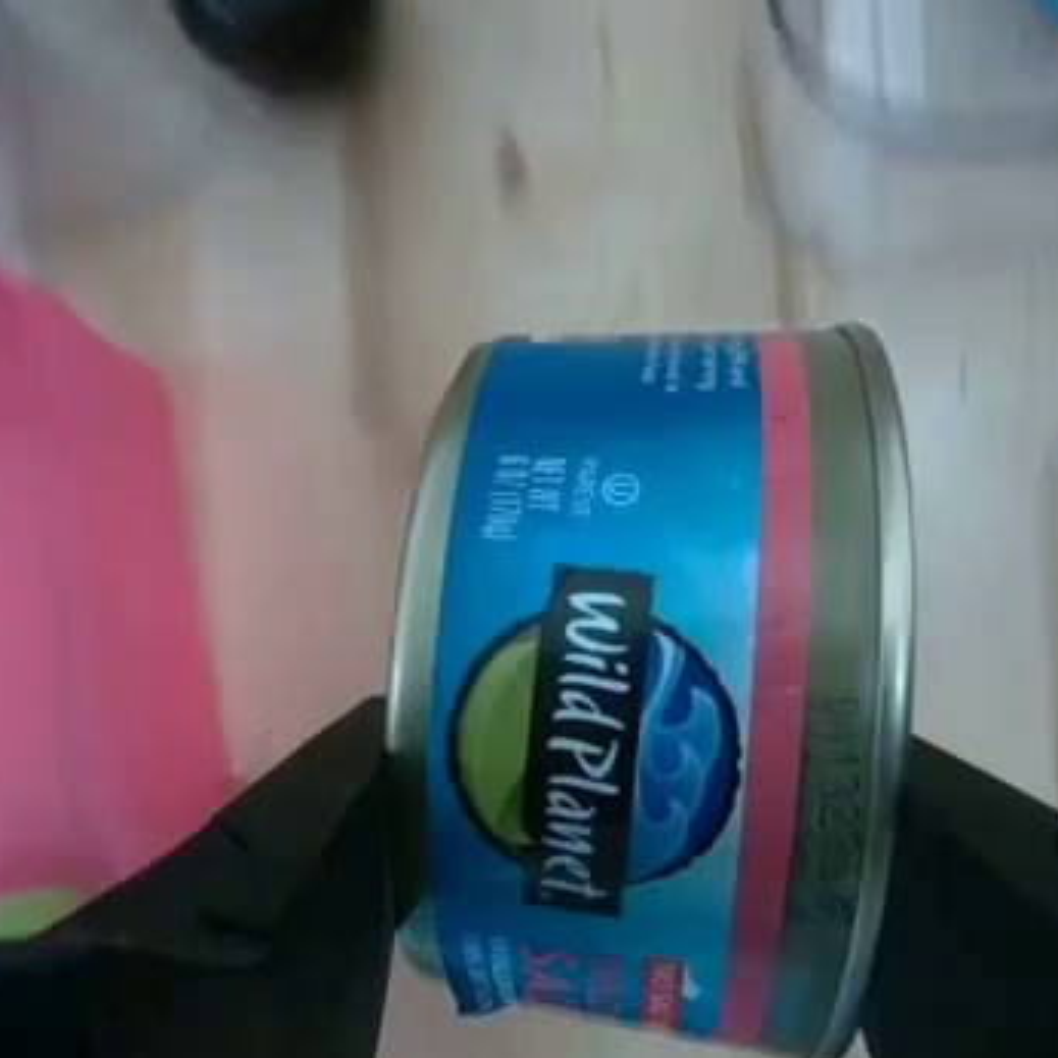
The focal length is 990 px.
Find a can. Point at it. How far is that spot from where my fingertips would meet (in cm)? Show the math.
Where the fingertips would meet: at (616, 733), depth: about 11.0 cm
Can: at (649, 671), depth: about 8.2 cm
Ahead = object depth - fingertip depth = 8.2 - 11.0 = -2.8 cm
Right of the fingertips: about 0.0 cm
Down from the fingertips: about -1.0 cm
Total distance = sqrt(ahead^2 + right^2 + down^2) = sqrt((-2.8)^2 + 0.0^2 + (-1.0)^2) = 3.0 cm
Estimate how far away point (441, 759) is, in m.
0.086
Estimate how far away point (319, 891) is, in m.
0.066
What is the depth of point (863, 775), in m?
0.080
